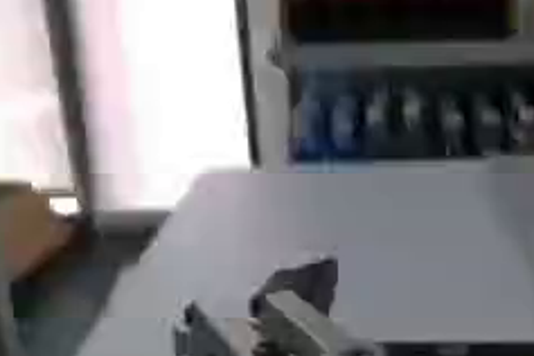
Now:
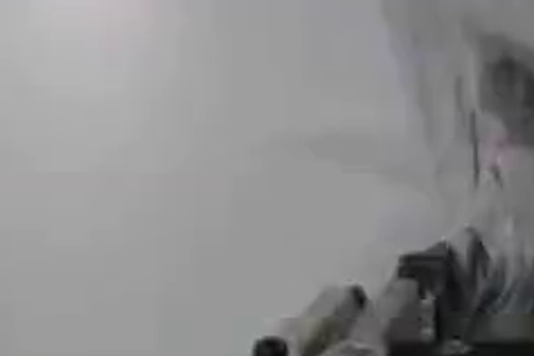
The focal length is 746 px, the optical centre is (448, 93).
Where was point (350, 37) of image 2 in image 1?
[452, 288]
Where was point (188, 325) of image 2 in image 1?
out of view
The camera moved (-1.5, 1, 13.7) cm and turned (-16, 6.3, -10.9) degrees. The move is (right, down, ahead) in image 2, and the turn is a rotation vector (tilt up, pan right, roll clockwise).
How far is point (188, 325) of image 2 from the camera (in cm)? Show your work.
Same point in image 1: out of view, so can't triangulate
Depth by eye: about 19.9 cm
